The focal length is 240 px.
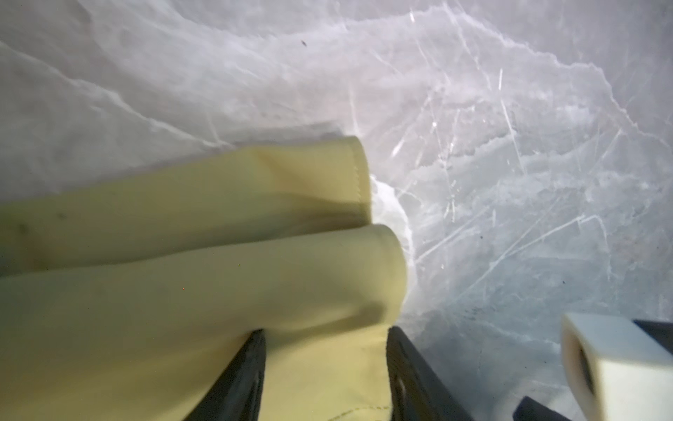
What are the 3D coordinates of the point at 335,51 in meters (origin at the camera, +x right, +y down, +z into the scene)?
(0.004, -0.074, 0.120)

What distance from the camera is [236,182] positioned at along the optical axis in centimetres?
10.4

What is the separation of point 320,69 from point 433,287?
136 mm

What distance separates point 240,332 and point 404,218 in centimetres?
10.1

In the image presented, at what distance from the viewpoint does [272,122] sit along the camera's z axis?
11.5 centimetres

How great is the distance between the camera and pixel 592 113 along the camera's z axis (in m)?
0.18

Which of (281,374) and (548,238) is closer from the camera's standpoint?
(281,374)

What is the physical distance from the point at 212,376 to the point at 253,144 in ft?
0.31

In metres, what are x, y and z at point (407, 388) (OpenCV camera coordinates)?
(0.025, 0.054, 0.075)

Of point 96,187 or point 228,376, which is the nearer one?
point 228,376

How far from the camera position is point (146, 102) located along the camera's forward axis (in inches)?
3.93

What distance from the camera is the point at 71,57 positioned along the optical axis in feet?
0.30

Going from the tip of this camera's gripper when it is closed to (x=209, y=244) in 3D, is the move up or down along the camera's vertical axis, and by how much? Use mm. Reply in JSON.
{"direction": "up", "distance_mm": 36}

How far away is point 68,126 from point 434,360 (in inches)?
8.77

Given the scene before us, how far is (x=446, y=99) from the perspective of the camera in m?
0.14

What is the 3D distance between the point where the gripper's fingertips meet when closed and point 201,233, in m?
0.07

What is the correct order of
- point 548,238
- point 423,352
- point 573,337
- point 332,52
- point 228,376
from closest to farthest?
point 228,376, point 573,337, point 332,52, point 423,352, point 548,238

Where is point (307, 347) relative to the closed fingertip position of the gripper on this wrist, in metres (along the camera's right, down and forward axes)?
(-0.008, 0.007, 0.009)

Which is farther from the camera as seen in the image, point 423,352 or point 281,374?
point 423,352

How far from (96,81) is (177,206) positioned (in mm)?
56

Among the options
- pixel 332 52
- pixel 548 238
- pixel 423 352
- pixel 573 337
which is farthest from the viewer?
pixel 548 238

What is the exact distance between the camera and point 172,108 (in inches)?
4.04

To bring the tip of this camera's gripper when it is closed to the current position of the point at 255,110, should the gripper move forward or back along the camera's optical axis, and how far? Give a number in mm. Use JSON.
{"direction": "forward", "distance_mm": 18}

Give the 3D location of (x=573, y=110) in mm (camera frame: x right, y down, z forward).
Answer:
(180, -65, 173)

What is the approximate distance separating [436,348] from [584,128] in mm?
188

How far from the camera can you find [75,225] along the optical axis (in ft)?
0.30

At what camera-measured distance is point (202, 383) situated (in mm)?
95
